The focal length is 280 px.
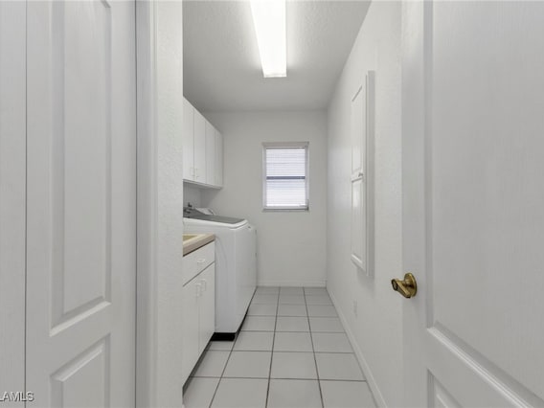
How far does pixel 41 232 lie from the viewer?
25.1 inches

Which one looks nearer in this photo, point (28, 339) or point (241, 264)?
point (28, 339)

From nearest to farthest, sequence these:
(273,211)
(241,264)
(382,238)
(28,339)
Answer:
1. (28,339)
2. (382,238)
3. (241,264)
4. (273,211)

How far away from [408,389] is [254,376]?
1312 millimetres

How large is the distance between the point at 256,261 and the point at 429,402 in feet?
10.7

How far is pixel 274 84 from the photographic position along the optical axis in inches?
123

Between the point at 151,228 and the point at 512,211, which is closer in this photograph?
the point at 512,211

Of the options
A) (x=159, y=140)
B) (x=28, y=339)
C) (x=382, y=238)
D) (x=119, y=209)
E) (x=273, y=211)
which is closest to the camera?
(x=28, y=339)

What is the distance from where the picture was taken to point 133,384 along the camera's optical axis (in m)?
1.03

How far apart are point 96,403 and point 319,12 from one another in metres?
2.35

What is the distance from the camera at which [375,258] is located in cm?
169

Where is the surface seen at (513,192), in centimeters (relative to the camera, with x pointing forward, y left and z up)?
(46, -39, 2)

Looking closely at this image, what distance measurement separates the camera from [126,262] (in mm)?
980

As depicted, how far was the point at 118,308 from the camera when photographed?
36.8 inches

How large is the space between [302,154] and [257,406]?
319cm

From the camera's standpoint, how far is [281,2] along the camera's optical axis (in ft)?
5.90

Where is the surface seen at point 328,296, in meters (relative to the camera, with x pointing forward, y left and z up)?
(3.60, -0.71, -1.17)

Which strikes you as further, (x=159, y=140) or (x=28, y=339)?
(x=159, y=140)

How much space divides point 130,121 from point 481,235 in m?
1.07

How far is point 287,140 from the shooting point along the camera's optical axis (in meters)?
4.06

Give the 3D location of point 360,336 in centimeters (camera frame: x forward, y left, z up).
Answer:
(204, -64, -95)

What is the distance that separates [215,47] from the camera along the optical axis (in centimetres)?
238

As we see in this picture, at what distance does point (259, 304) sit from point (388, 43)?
2.83 metres
